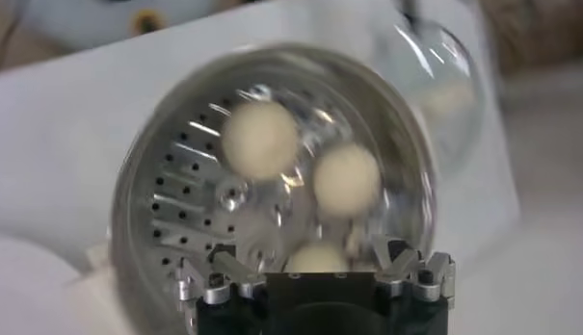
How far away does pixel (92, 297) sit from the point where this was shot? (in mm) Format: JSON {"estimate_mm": 242}
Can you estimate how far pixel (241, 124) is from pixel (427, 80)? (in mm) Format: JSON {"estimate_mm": 430}
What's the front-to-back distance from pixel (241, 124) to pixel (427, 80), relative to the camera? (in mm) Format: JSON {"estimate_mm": 290}
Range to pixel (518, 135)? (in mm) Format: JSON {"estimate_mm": 1029}
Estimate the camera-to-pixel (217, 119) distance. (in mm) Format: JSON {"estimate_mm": 314}
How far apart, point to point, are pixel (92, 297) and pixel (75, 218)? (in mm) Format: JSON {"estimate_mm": 184}
